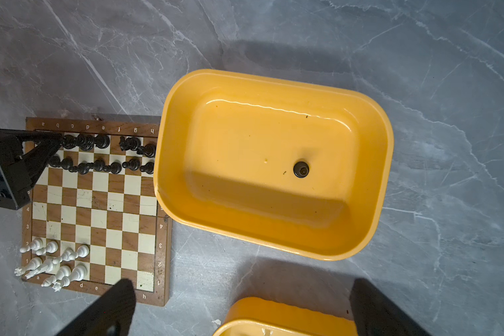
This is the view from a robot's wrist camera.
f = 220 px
> If you had to point to where the small checked wooden board at column 102, row 211 is, would you point left or right of centre?
Left.
> Does the part of the small checked wooden board at column 102, row 211 fall inside the left half of the frame?
Yes.
